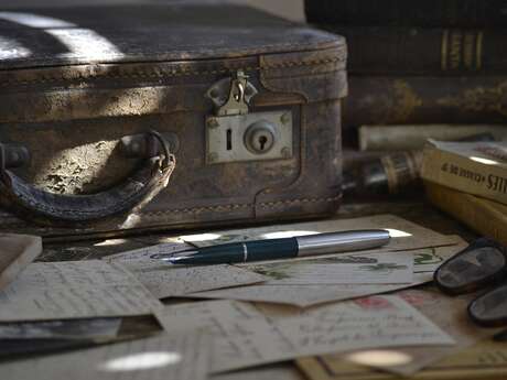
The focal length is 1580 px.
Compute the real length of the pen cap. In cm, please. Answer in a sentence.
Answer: From one end to the other, the pen cap is roughly 5.5cm.
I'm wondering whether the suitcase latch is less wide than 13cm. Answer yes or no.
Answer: Yes.
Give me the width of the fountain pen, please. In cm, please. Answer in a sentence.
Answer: From the image, the width of the fountain pen is estimated at 1.0cm.
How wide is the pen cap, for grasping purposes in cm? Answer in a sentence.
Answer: The breadth of the pen cap is about 1.1cm.
